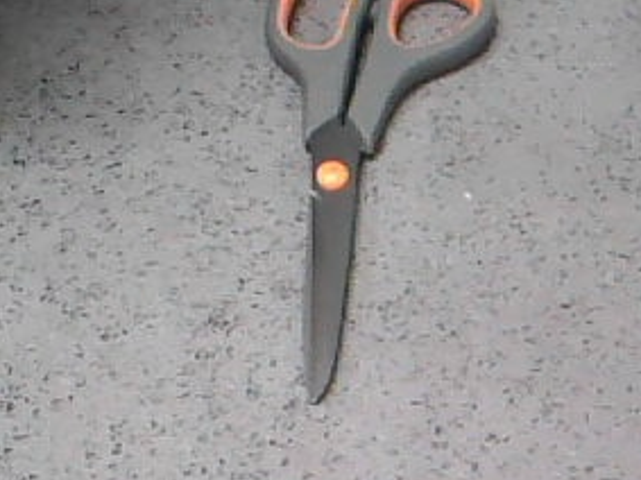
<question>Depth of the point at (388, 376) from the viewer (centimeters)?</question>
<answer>31.5</answer>
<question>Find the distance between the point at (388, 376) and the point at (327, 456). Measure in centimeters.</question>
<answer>3.1</answer>
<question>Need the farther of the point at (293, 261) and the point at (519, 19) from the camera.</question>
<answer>point at (519, 19)</answer>
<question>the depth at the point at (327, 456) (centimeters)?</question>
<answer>29.9</answer>
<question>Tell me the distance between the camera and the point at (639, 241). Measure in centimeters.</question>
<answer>34.8</answer>
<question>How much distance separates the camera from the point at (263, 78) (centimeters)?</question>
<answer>39.3</answer>
